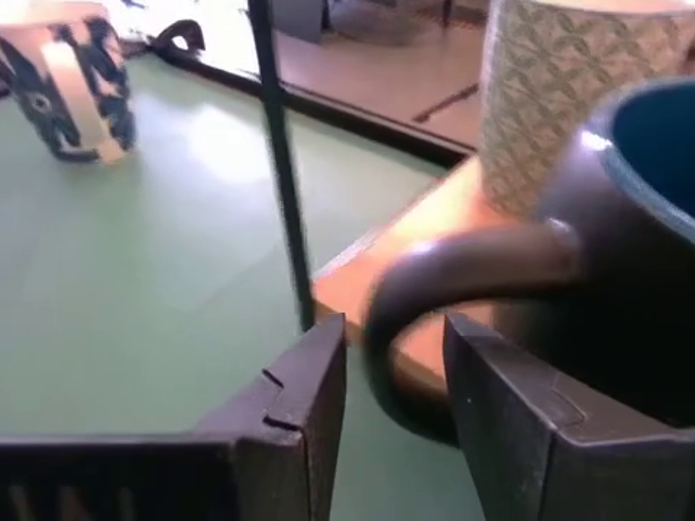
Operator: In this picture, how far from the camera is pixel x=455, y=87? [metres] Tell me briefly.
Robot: Roughly 2.568 metres from the viewpoint.
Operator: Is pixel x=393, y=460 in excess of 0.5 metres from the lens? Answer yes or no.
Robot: No
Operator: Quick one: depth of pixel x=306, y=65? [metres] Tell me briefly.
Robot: Depth: 2.850 metres.
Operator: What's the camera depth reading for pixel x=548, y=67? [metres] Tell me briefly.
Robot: Roughly 0.185 metres from the viewpoint.
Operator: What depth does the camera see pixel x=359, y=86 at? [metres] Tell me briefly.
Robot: It's about 2.585 metres away.
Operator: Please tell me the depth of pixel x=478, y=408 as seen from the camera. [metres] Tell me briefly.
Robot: 0.084 metres.
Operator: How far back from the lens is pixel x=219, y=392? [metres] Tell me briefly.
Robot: Estimated at 0.231 metres.
